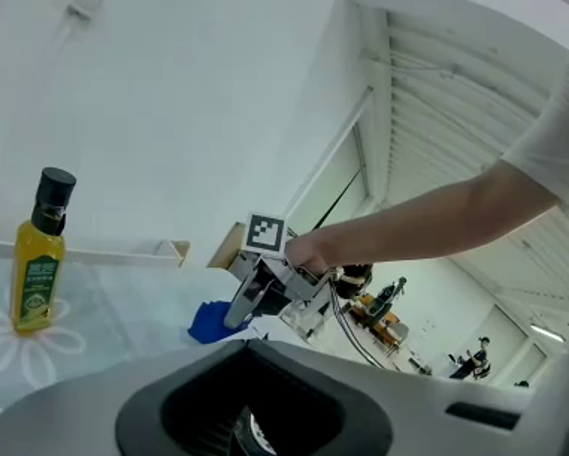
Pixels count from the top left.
(1) Depth comparison between pixel <280, 254> and pixel <403, 150>: which is farther?
Solution: Pixel <403, 150> is further.
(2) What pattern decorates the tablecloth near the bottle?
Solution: White flower outlines
(3) Is pixel <202, 124> nearer the camera than the yellow oil bottle located at <41, 254> is?
Solution: No
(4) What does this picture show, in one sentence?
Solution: A person's arm reaches over a table holding a bottle of yellow liquid, with a hand-held device near a crumpled blue item in a white-walled room.
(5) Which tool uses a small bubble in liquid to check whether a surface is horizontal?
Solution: A spirit level
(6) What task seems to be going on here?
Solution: Someone seems to be using a hand-held gripper to wipe or handle a blue cloth on the table.
